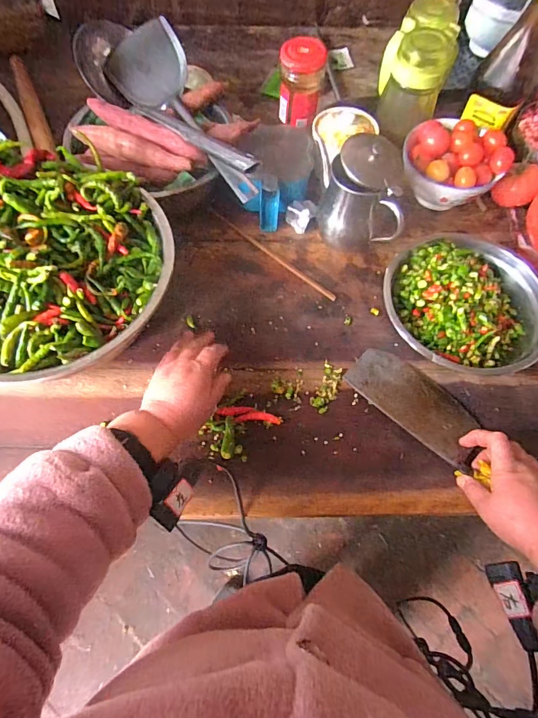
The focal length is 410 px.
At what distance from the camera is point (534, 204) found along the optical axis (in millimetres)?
614

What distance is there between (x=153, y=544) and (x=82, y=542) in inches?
40.62

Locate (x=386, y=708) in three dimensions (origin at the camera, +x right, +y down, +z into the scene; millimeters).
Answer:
(57, 169, 191)

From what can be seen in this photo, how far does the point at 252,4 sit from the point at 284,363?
2.555ft

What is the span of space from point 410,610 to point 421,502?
95.1 centimetres

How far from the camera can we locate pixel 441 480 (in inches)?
18.64

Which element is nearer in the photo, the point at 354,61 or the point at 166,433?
the point at 166,433

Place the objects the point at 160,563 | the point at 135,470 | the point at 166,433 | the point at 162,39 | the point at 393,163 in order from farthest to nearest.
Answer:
the point at 160,563, the point at 162,39, the point at 393,163, the point at 166,433, the point at 135,470

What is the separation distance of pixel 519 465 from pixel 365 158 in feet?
1.276

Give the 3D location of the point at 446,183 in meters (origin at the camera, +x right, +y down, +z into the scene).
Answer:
(0.247, -0.242, 0.593)

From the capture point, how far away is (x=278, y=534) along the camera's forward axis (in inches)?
48.16

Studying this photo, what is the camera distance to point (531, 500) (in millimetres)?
386

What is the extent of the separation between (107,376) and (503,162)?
23.80 inches

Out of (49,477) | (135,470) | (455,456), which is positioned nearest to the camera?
(49,477)

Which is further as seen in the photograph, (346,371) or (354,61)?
(354,61)

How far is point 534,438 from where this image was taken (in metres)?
0.509

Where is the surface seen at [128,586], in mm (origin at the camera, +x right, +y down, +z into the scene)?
(-411, 666, 1155)

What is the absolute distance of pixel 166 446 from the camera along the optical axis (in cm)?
38.6

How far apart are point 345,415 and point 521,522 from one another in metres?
0.205

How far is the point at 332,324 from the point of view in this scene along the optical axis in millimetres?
556

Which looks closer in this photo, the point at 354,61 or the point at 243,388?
the point at 243,388

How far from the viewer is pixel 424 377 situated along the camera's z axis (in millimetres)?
531

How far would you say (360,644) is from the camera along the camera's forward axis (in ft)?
0.914
